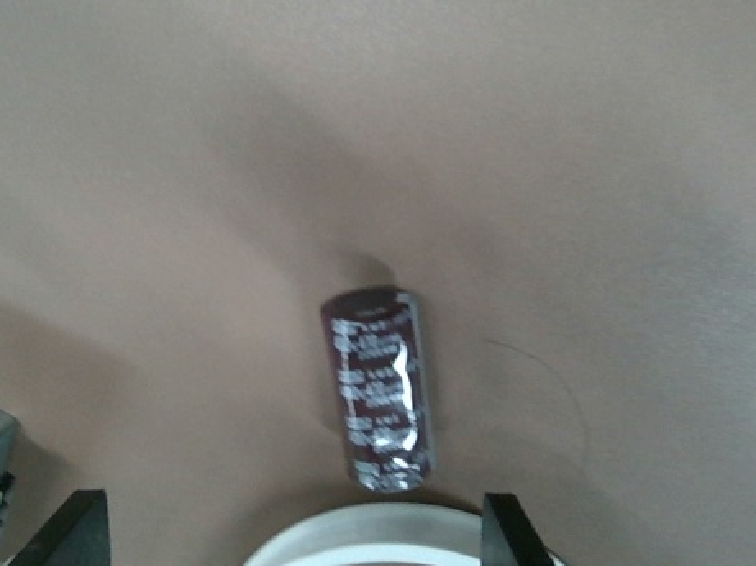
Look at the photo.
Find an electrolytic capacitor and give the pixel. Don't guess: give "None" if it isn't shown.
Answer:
(376, 389)
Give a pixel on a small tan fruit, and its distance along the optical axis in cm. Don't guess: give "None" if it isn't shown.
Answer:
None
